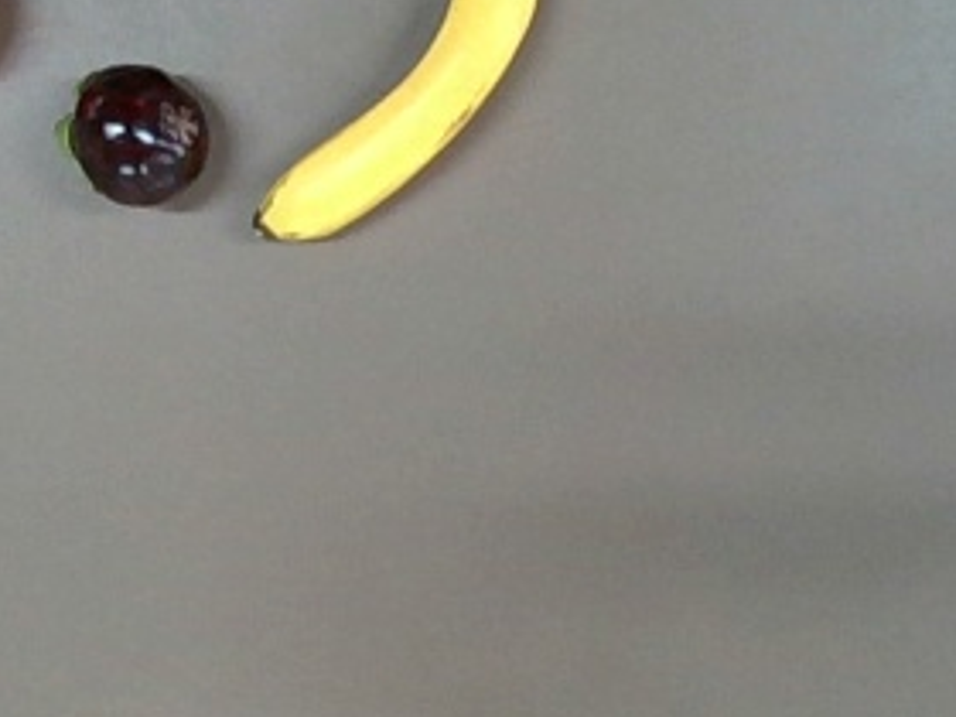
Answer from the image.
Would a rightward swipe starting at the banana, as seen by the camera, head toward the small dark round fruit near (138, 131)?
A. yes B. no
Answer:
B
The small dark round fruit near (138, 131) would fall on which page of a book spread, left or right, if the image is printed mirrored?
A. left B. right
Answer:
B
